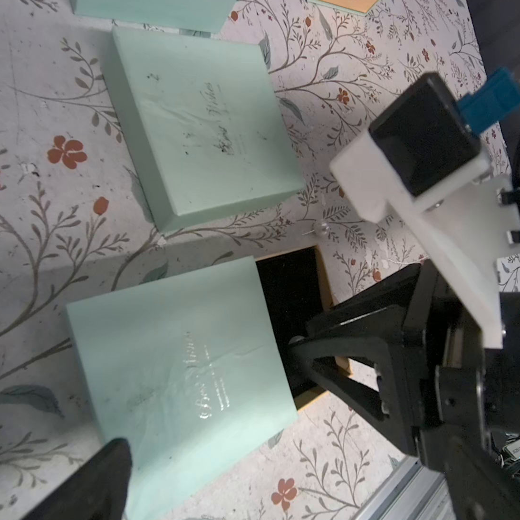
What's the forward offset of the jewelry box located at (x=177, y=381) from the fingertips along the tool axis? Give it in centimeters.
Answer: 4.3 centimeters.
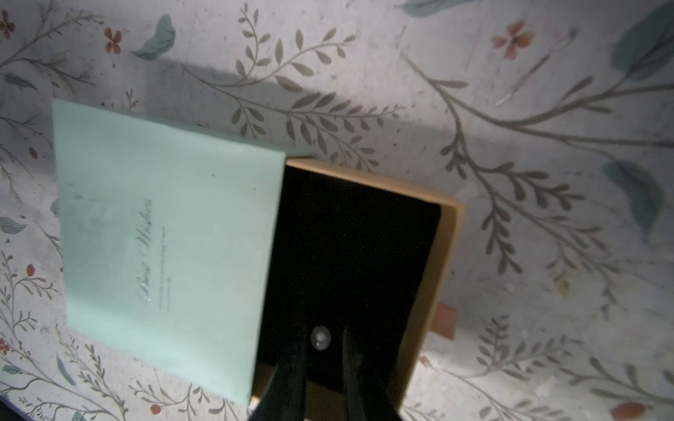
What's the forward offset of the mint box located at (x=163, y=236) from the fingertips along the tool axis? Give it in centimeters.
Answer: 1.4 centimeters.
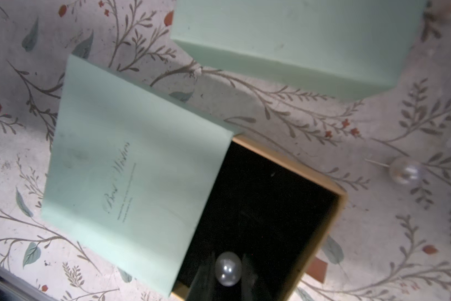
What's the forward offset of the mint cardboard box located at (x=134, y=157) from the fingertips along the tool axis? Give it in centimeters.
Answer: 2.2 centimeters.
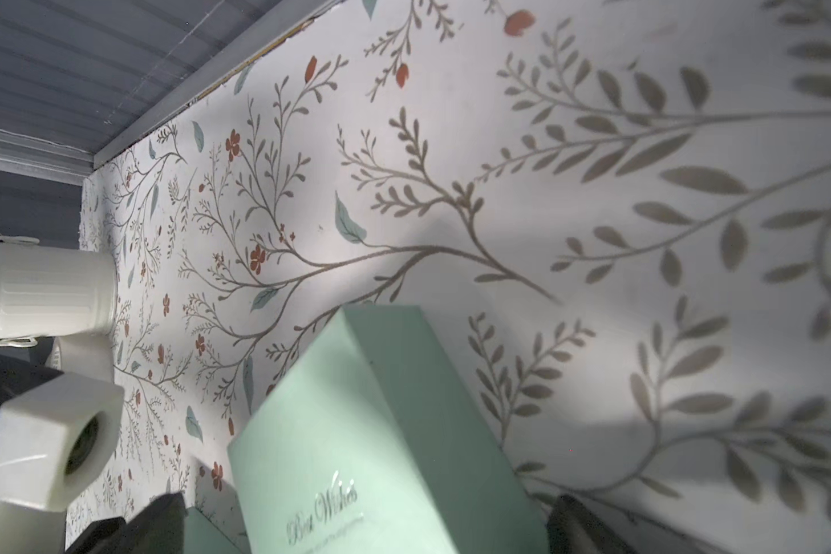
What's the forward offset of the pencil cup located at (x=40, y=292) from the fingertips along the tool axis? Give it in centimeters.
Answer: 27.4 centimeters.
